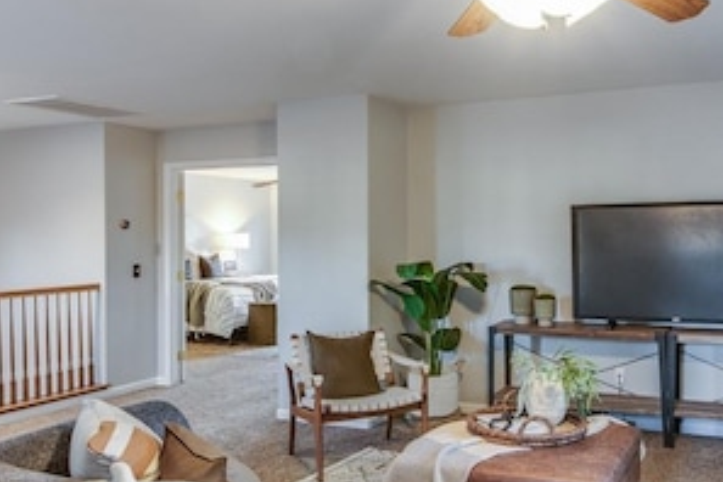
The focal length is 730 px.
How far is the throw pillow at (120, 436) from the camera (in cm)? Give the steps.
Opposite edges: (69, 440), (162, 440)
Real size: about 27.7 cm
Size in the image = 162 - 69 = 93 px
Distance from the camera = focal length * real size / size in the image = 730 * 27.7 / 93 = 217.4 cm
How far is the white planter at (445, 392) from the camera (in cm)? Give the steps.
Opposite edges: (447, 368), (446, 417)
Real size: about 34.7 cm
Size in the image = sqrt((447 - 446)^2 + (417 - 368)^2) = 49 px
Distance from the camera = focal length * real size / size in the image = 730 * 34.7 / 49 = 517.0 cm
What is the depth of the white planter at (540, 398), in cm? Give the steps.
Opposite edges: (548, 373), (548, 424)
Real size: about 23.7 cm
Size in the image = 424 - 373 = 51 px
Distance from the camera = focal length * real size / size in the image = 730 * 23.7 / 51 = 339.2 cm
